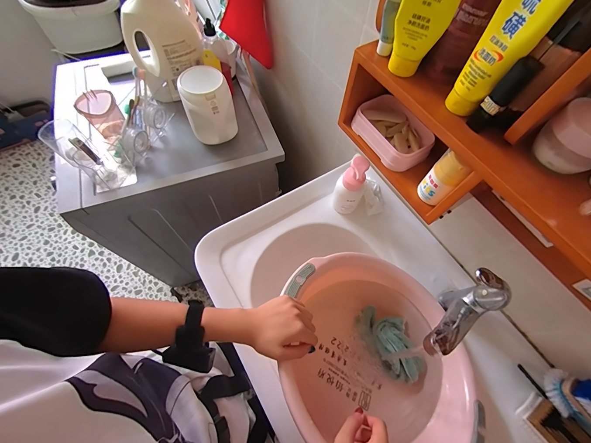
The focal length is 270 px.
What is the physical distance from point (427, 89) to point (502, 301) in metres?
0.328

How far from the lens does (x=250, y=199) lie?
904 millimetres

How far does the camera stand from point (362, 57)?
1.239 ft

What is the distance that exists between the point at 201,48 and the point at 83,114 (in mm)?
356

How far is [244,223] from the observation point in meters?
0.610

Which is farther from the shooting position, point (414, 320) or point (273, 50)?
point (273, 50)

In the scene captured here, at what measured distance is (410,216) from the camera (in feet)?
2.036

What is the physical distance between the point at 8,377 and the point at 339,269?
45.6cm

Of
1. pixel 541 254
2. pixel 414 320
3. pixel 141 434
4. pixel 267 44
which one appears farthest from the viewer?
pixel 267 44

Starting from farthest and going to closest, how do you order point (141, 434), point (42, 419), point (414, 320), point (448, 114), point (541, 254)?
point (414, 320)
point (541, 254)
point (448, 114)
point (141, 434)
point (42, 419)

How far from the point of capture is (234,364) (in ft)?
2.592

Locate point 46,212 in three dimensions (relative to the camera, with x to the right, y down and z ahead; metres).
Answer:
(-1.399, -0.050, 1.493)

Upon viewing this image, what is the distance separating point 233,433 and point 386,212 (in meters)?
0.519

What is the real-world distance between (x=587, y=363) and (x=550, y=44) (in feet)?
1.606

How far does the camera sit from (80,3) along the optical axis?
1.206 m

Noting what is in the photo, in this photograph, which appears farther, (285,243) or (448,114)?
(285,243)

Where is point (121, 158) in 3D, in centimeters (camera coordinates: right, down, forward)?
(-46.3, -16.7, 70.6)

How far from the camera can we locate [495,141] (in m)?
0.310

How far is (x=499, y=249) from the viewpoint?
46.7cm

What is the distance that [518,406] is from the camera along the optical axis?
0.483 m

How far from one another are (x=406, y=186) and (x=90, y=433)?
46.3 cm

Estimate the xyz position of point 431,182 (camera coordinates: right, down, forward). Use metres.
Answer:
(0.199, -0.056, 0.389)

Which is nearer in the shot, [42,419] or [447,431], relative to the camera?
[42,419]
